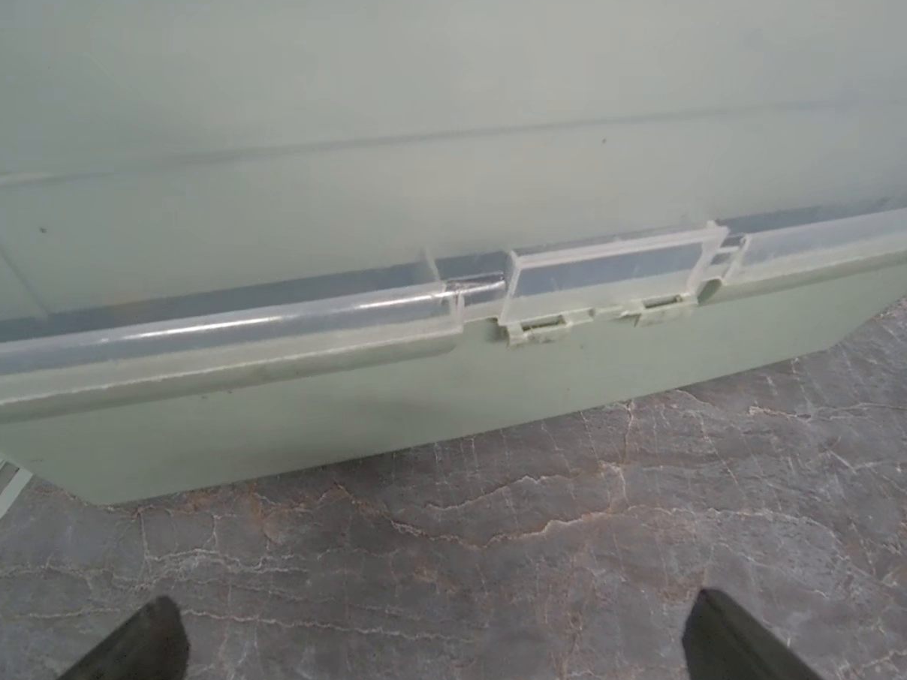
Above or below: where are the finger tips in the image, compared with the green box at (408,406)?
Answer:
In the image, the finger tips are below the green box at (408,406).
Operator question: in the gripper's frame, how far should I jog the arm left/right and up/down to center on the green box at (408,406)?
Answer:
The gripper should go 0.9 cm left and 2.1 cm down.
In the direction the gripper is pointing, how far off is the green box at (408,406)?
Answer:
Something like 10.4 cm.
